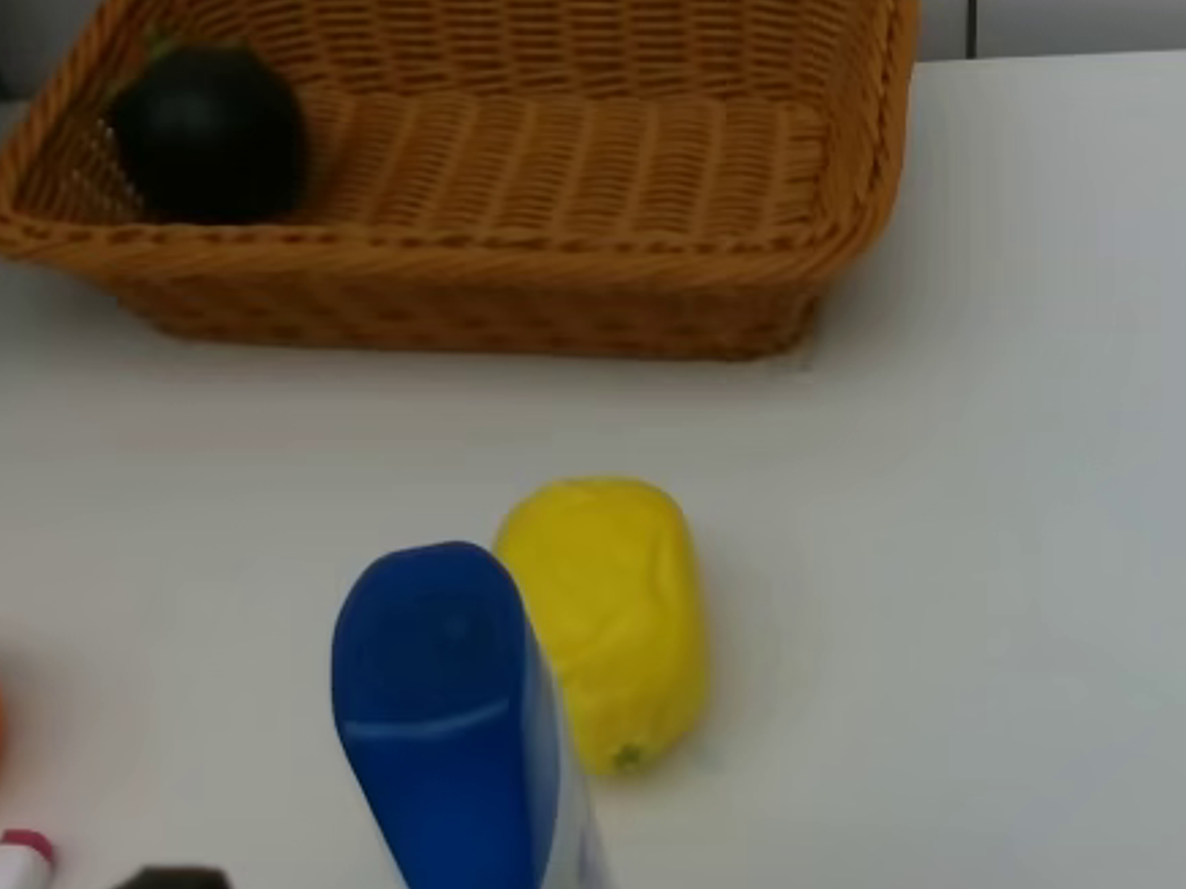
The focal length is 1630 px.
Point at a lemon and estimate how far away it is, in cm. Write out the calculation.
Pixel: (599, 547)
Edges: (567, 480), (673, 742)
Size in pixels = √((673 − 567)² + (742 − 480)²) = 283 px
Actual size ≈ 7.8 cm
Depth = focal length × actual size ÷ size in pixels = 1630 × 7.8 ÷ 283 = 44.9 cm
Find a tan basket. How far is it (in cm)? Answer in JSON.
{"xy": [599, 140], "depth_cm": 64.3}
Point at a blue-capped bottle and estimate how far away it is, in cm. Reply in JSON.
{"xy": [442, 683], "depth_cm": 25.0}
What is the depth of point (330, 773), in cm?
45.2
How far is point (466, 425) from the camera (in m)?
0.543
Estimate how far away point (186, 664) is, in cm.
48.1
